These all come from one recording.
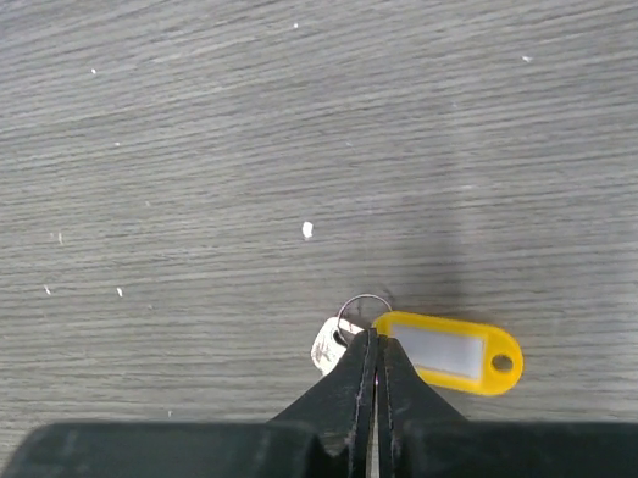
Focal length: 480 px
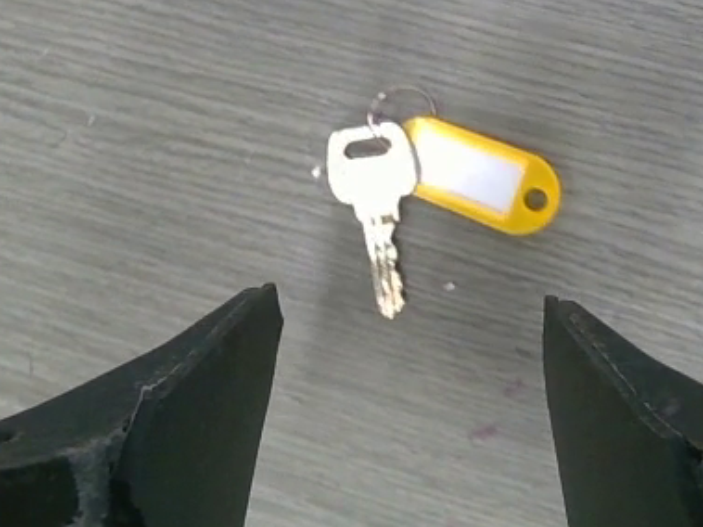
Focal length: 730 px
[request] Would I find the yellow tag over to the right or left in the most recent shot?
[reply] right
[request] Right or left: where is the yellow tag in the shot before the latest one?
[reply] right
